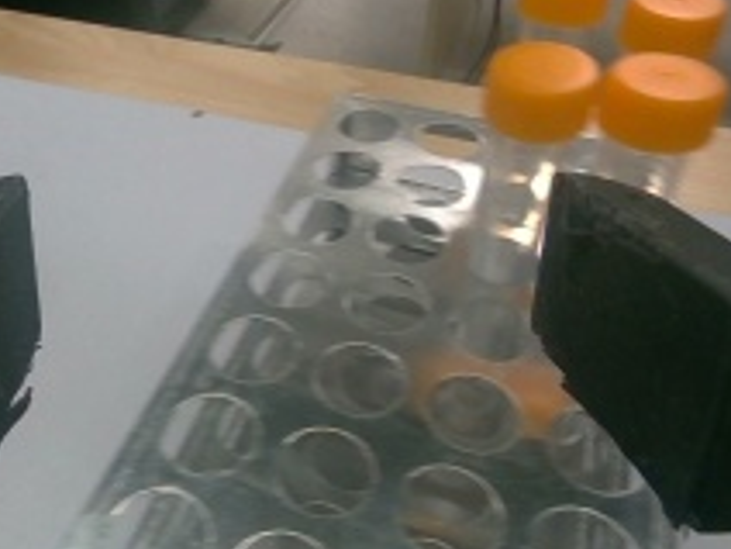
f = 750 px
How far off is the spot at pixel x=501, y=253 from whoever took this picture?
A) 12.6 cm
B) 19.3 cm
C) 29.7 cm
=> B
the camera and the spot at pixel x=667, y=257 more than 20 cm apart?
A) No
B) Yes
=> A
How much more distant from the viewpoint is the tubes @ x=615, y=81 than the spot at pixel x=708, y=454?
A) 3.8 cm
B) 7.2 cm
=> B
